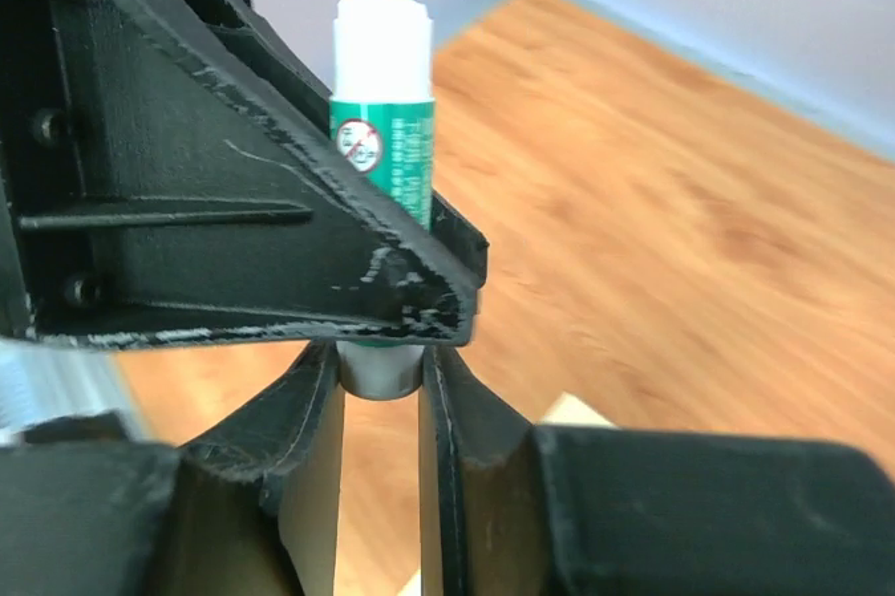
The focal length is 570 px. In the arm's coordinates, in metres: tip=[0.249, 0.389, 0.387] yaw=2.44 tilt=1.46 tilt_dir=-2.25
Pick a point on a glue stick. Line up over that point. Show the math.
Glue stick: pixel (383, 24)
Going straight down, the gripper lands at: (356, 342)
Gap right in the image ≈ 0.028 m
Gap up in the image ≈ 0.020 m
Image right, in the arm's axes = (cos(yaw), sin(yaw)) = (cos(2.44), sin(2.44)) = (-0.764, 0.645)
Image up, in the arm's axes = (-sin(yaw), cos(yaw)) = (-0.645, -0.764)
Move = gap right · image right + gap up · image up = 0.028 · (-0.764, 0.645) + 0.020 · (-0.645, -0.764) = (-0.034, 0.003) m
Target = tip + move = (0.249, 0.389) + (-0.034, 0.003) = (0.215, 0.392) m
Distance to move = √((-0.034)² + 0.003²) = 0.034 m
Already lined up (within 0.02 m)? 0.034 ≥ 0.02, so no
